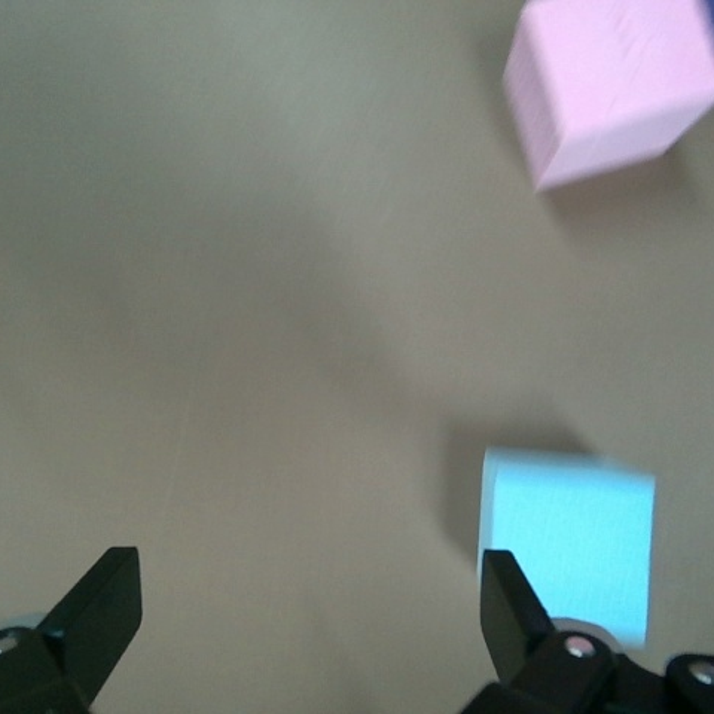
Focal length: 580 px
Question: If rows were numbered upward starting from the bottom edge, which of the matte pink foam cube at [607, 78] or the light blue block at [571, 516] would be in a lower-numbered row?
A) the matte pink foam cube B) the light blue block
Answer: B

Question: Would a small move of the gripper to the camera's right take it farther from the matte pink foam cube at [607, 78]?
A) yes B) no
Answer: B

